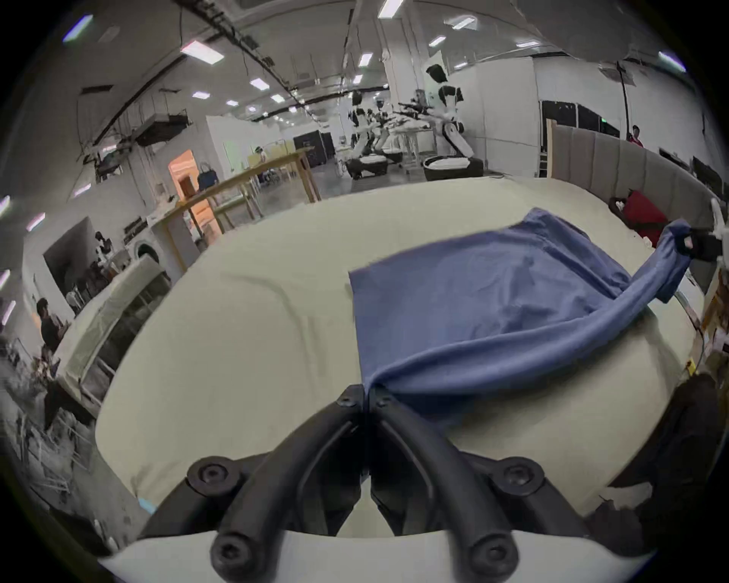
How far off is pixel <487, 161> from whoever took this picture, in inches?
101.2
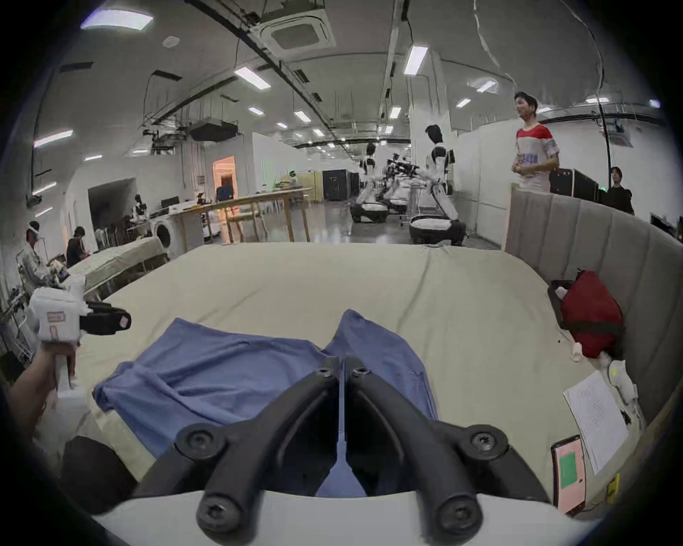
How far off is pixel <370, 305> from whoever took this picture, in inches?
20.4
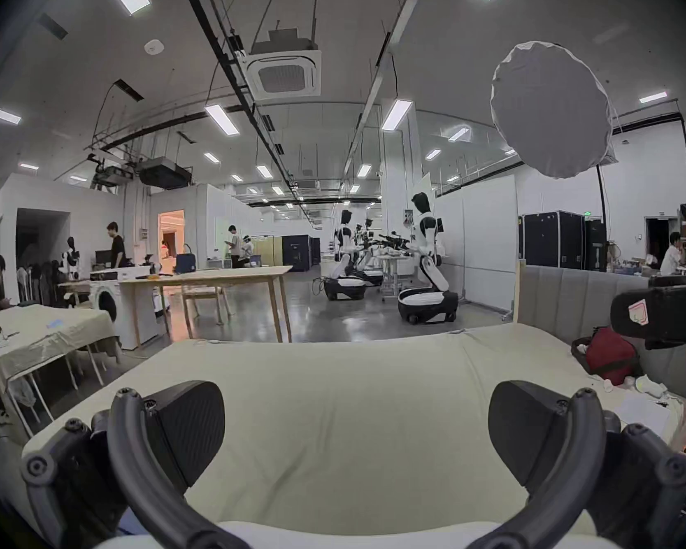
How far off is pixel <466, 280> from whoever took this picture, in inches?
126.5
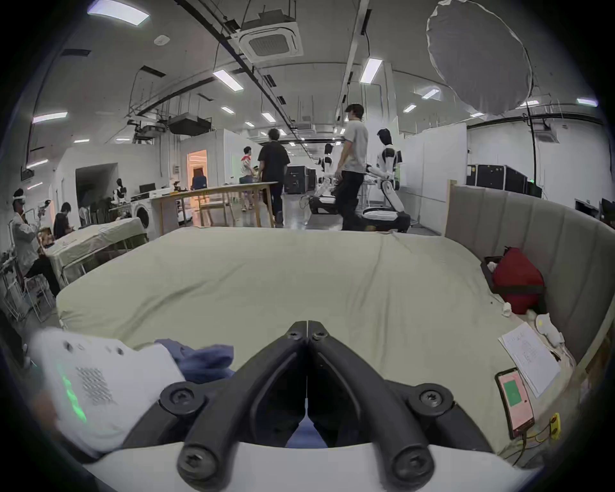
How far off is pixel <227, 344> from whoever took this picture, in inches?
12.2
